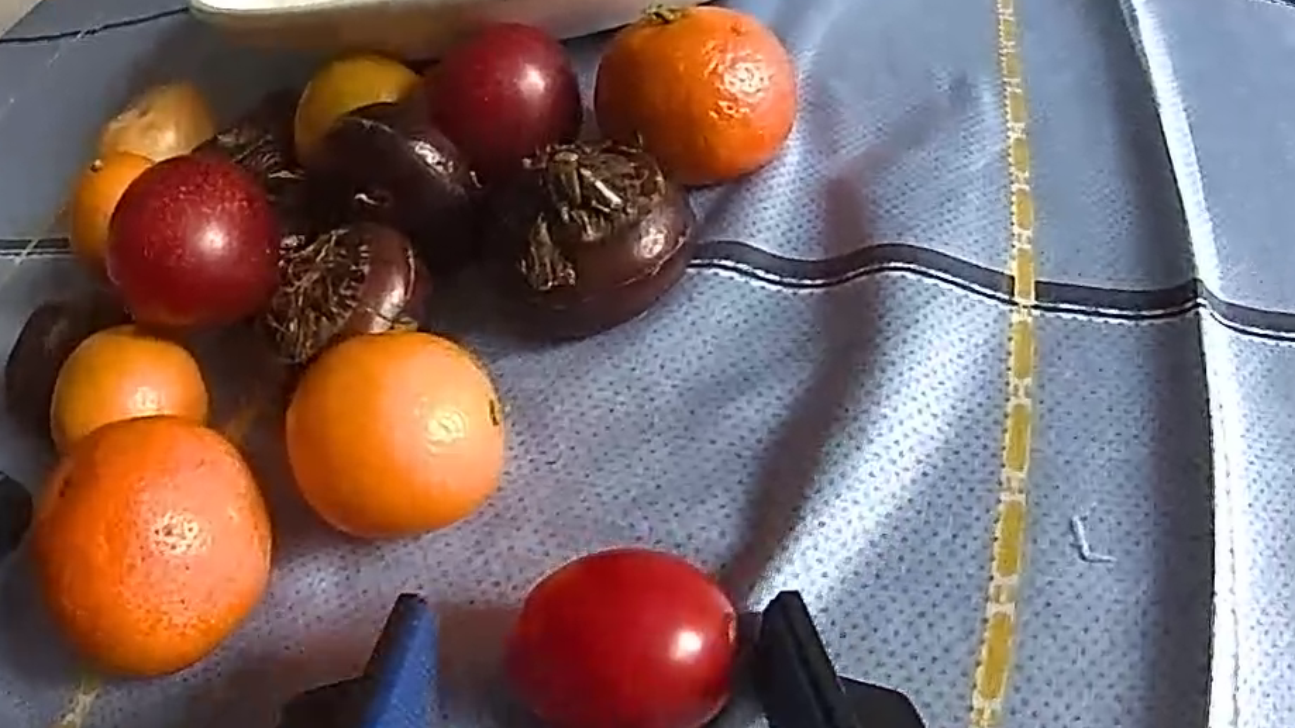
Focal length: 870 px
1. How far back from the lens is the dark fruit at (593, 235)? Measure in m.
0.161
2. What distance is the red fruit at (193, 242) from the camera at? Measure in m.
0.153
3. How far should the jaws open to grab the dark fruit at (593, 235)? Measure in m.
0.039
